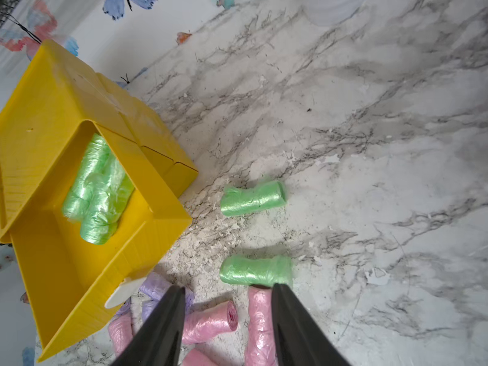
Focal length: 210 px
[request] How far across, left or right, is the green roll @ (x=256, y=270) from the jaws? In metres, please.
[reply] 0.047 metres right
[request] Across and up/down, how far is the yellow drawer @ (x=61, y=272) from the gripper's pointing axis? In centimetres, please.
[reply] 21.0 centimetres left / 12.7 centimetres down
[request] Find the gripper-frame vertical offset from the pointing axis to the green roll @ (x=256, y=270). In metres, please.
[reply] 0.149 metres down
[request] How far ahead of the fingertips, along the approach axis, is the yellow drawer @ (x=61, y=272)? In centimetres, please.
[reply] 12.3 centimetres
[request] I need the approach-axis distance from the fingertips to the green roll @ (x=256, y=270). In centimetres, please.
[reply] 14.6 centimetres
